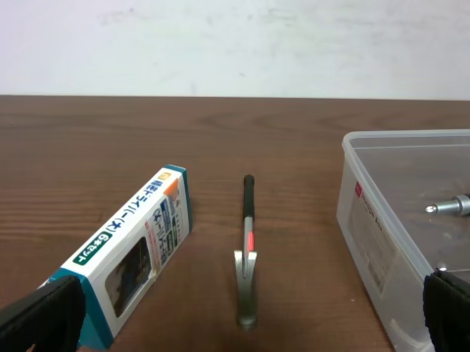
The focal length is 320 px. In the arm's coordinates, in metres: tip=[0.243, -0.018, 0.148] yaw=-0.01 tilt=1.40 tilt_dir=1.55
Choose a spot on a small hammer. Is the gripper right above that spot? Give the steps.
Small hammer: at (246, 255)
Spot straight below the gripper: below the picture
Gap right in the picture ≈ -0.007 m
Gap up in the picture ≈ 0.100 m
Picture right, in the arm's axes = (cos(yaw), sin(yaw)) = (cos(-0.01), sin(-0.01)) = (1.000, -0.010)
Picture up, in the arm's axes = (-sin(yaw), cos(yaw)) = (0.010, 1.000)
Move = gap right * picture right + gap up * picture up = -0.007 * (1.000, -0.010) + 0.100 * (0.010, 1.000) = (-0.006, 0.100) m
New position = tip + move = (0.243, -0.018) + (-0.006, 0.100) = (0.237, 0.082) m
Distance to move = sqrt((-0.006)^2 + 0.100^2) = 0.100 m
Lined up (within 0.02 m)? 0.100 >= 0.02, so no
